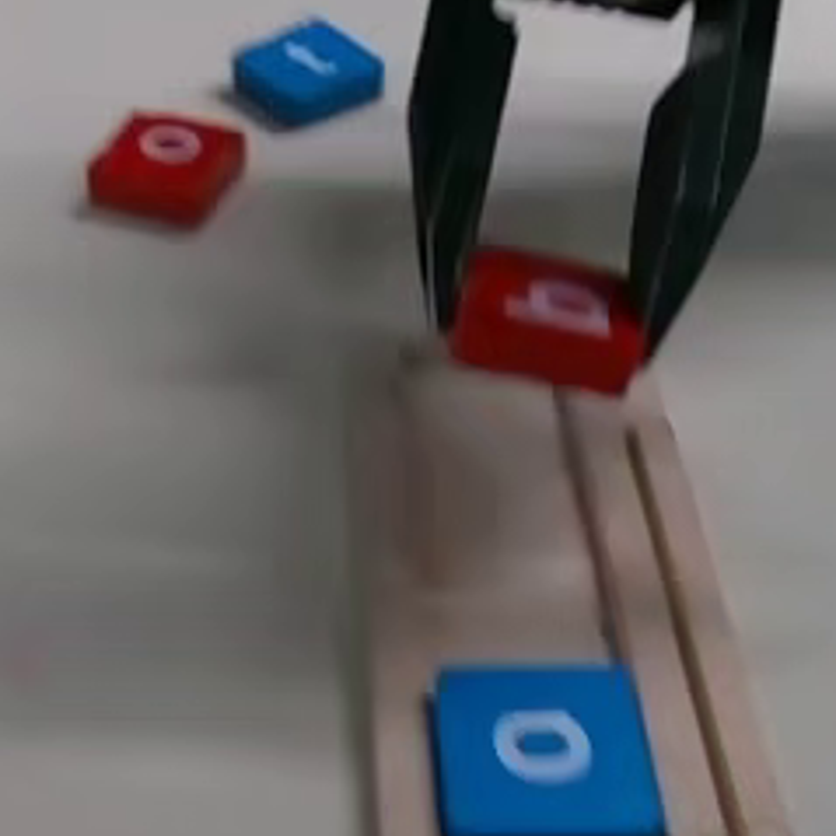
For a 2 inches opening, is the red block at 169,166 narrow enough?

Yes

